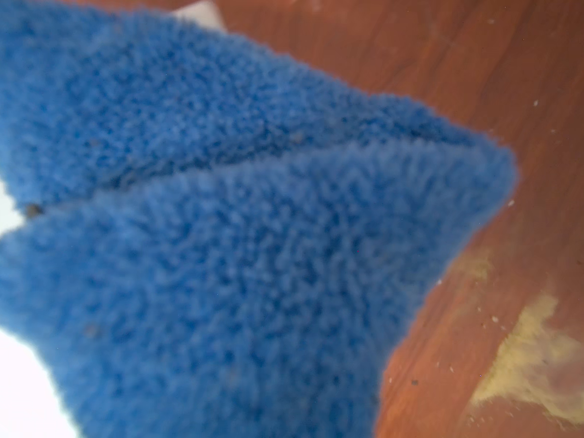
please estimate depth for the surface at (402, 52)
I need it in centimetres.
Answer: around 8.8 centimeters
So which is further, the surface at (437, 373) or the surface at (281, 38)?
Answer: the surface at (437, 373)
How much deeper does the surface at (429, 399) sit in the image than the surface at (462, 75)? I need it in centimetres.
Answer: around 4.2 centimeters
